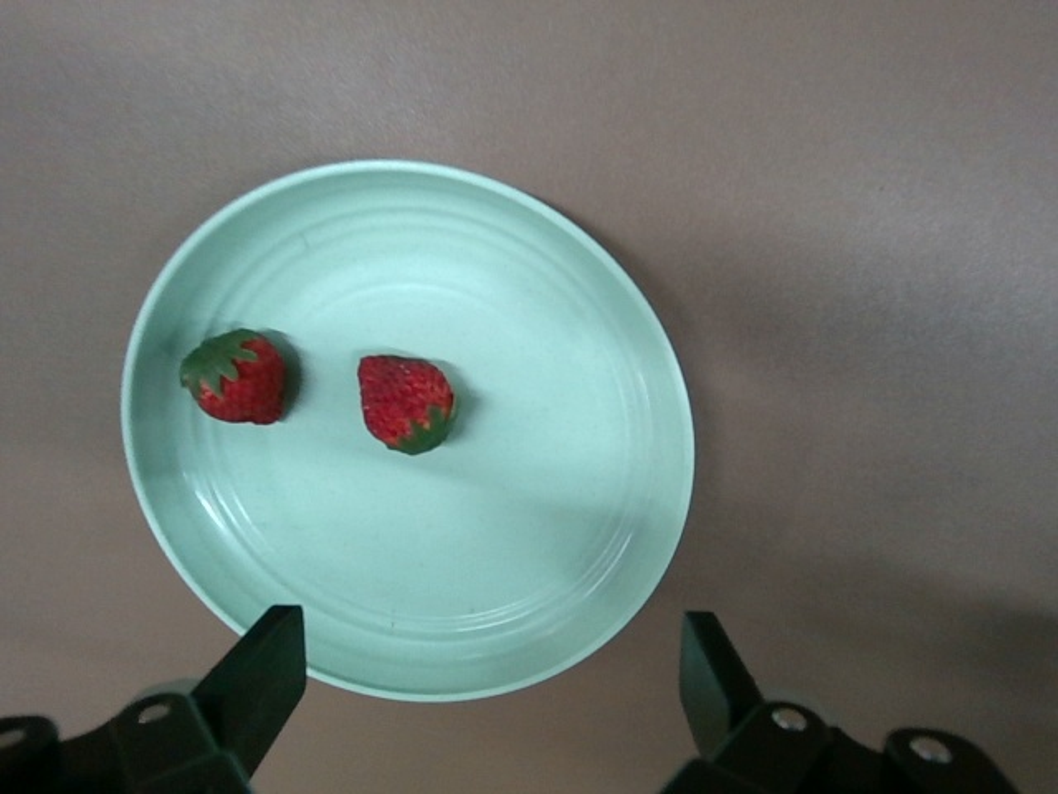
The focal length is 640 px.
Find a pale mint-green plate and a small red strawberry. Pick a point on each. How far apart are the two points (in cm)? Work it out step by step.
Pale mint-green plate: pixel (460, 571), depth ≈ 25.5 cm
Small red strawberry: pixel (233, 373), depth ≈ 21.1 cm
Offset in the image plane ≈ 10.4 cm
Depth offset = 25.5 - 21.1 = 4.4 cm
Total distance = √(offset in the image plane² + depth offset²) = √(10.4² + 4.4²) = 11.3 cm
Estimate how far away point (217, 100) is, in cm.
21.3
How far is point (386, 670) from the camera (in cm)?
25.4
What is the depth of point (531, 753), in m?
0.290
